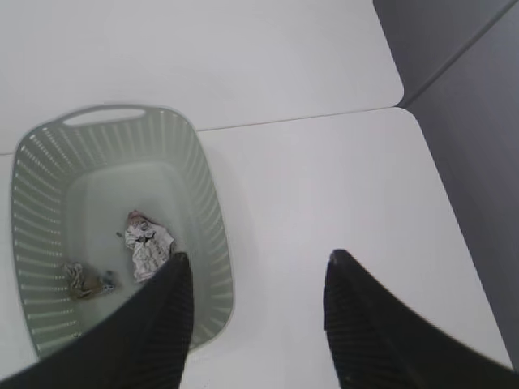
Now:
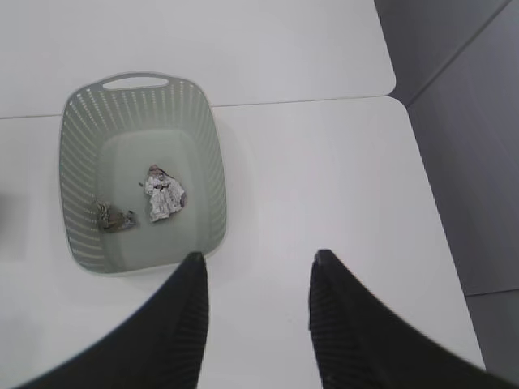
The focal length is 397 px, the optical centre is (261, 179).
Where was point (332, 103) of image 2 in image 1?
[336, 118]
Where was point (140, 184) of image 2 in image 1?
[118, 234]
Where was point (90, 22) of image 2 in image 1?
[43, 34]
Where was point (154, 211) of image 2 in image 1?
[138, 271]
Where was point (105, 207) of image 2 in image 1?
[76, 271]
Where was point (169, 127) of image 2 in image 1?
[149, 160]
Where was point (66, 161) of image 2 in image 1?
[21, 225]
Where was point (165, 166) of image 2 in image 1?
[147, 210]
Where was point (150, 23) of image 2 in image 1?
[117, 32]
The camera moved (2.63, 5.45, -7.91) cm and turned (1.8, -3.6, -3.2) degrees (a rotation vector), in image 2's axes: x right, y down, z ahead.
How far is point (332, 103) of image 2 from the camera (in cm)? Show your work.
In image 1: (336, 118)
Lens distortion: small
With the camera's turn undone = (336, 118) rotated by (-1.8, 3.6, 3.2) degrees = (365, 135)
Parallax in x = 365 − 332 = 33 px
Pixels from centre = 365 − 261 = 104 px
Depth = (focal length × move right − pixels from centre × move ahead) ÷ parallax = (397 × 2.63 − 104 × (-7.91)) ÷ 33 = (1044.11 − (-822.64)) ÷ 33 = 1866.75 ÷ 33 = 56.6 cm
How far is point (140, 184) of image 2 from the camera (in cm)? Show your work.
In image 1: (118, 234)
Lens distortion: small
With the camera's turn undone = (118, 234) rotated by (-1.8, 3.6, 3.2) degrees = (142, 238)
Parallax in y = 238 − 184 = 54 px
Pixels from centre = 238 − 179 = 59 px
Depth = (focal length × move down − pixels from centre × move ahead) ÷ parallax = (397 × 5.45 − 59 × (-7.91)) ÷ 54 = (2163.65 − (-466.69)) ÷ 54 = 2630.34 ÷ 54 = 48.7 cm
